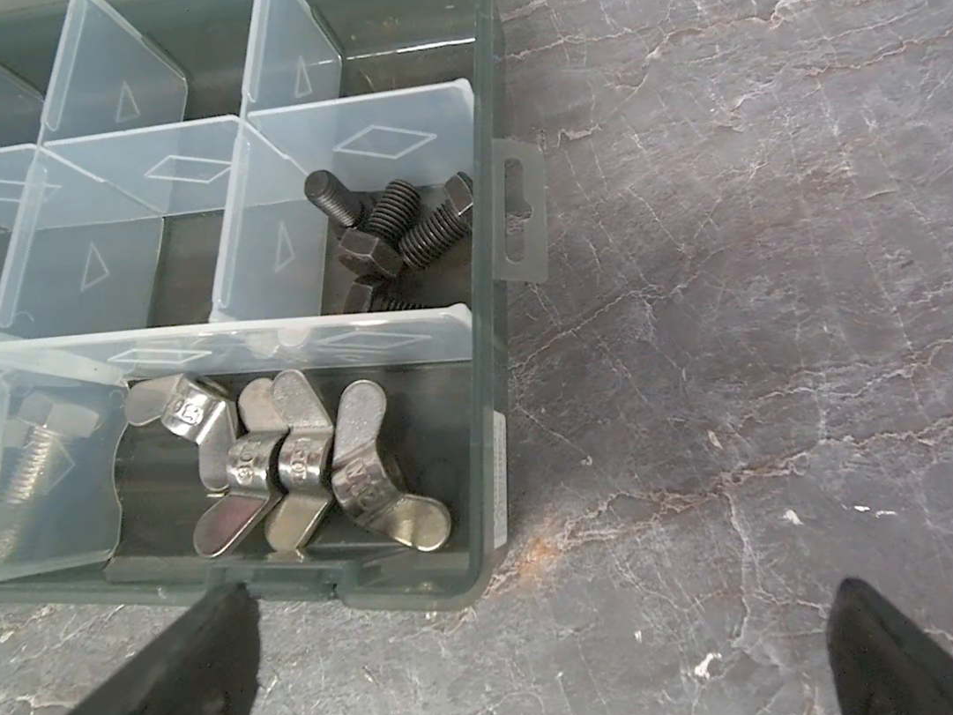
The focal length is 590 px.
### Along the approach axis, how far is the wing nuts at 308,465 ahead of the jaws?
8.2 centimeters

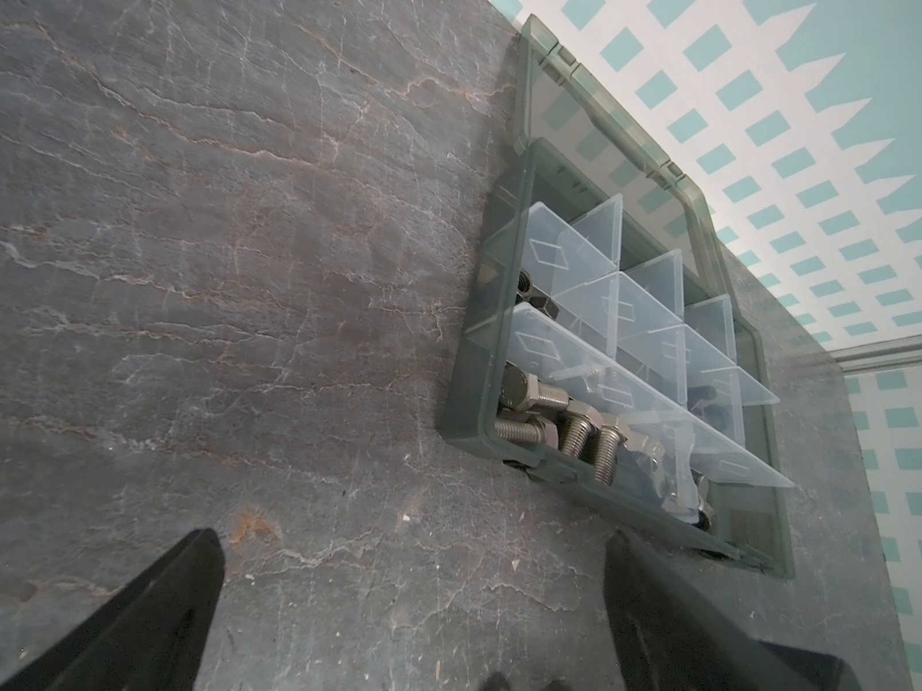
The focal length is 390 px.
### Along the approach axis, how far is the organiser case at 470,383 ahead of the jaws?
11.0 centimeters

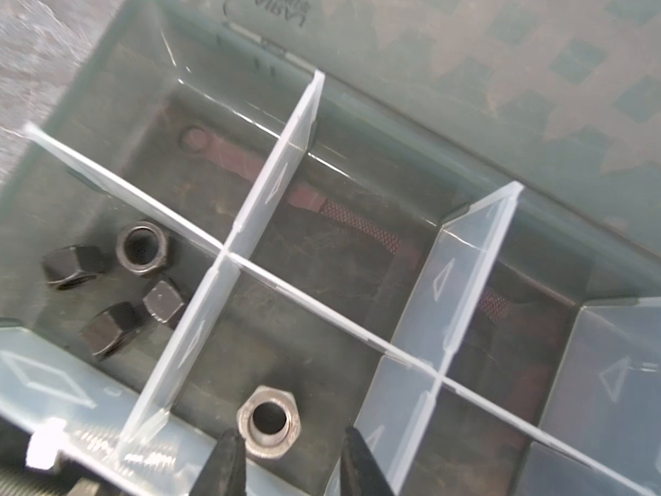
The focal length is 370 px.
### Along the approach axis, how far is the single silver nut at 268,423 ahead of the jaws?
4.4 centimeters

